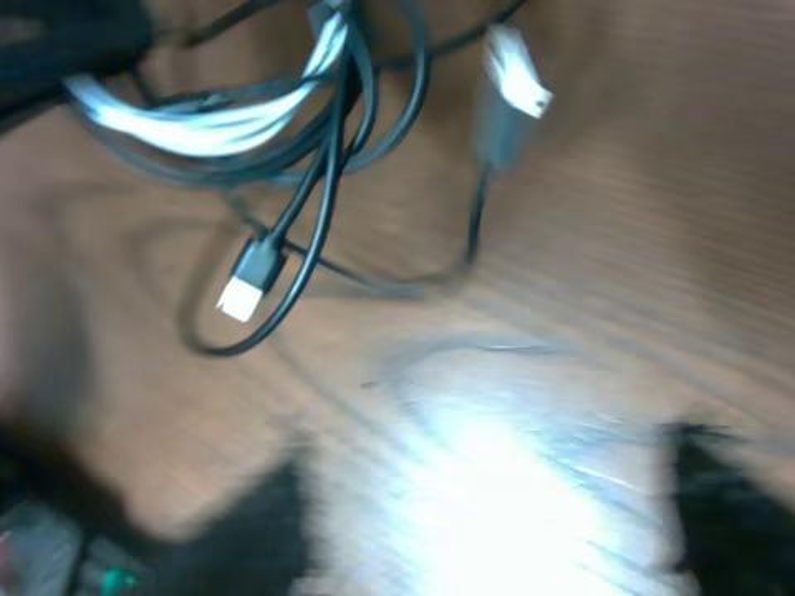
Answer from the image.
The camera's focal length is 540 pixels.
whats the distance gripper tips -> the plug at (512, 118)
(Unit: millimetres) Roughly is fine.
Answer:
218
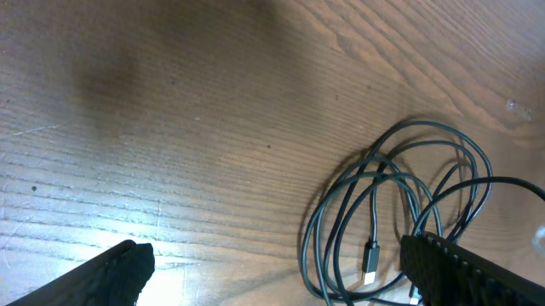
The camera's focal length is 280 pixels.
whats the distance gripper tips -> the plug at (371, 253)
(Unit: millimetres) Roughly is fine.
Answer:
211
